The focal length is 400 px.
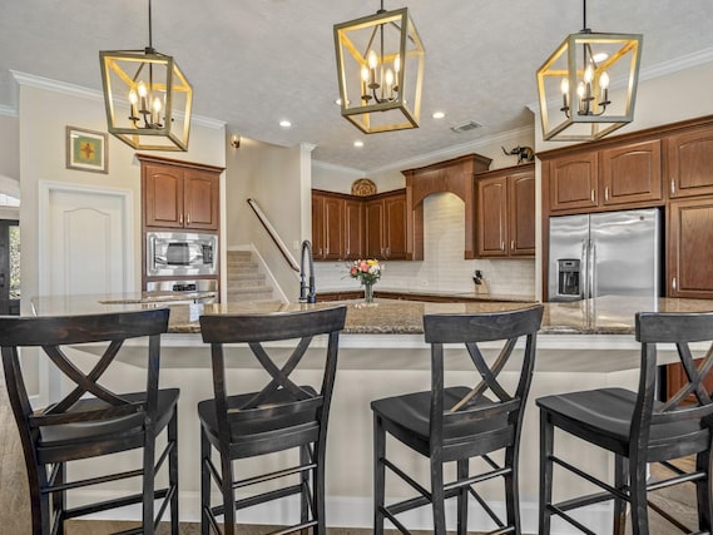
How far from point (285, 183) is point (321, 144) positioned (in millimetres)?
796

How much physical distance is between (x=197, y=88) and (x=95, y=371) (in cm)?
324

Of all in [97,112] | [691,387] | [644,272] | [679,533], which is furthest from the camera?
[97,112]

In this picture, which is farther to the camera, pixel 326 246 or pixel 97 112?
pixel 326 246

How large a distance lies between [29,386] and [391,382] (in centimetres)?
372

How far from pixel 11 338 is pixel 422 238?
5.23 m

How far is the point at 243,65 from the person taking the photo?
3329 millimetres

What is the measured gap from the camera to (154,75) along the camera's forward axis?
11.2 ft

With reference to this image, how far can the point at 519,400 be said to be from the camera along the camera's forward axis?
4.27 ft

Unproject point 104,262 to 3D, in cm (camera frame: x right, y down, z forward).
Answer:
(-246, -5, 399)

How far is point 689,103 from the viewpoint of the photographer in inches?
122

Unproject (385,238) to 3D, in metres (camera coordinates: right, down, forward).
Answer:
(0.45, -0.44, 6.14)

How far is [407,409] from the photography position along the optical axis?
145cm

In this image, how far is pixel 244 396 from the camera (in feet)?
4.96

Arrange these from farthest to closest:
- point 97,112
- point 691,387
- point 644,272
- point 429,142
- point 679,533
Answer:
point 429,142, point 97,112, point 644,272, point 679,533, point 691,387

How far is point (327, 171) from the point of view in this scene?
21.2 ft

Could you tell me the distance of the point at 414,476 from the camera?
185 centimetres

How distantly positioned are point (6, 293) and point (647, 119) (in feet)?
36.6

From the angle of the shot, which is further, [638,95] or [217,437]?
[638,95]

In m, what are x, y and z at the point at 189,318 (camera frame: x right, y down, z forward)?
(-0.68, 0.21, 1.65)

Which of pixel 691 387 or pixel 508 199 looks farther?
pixel 508 199

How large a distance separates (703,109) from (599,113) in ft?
6.50

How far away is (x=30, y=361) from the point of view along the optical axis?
374 centimetres
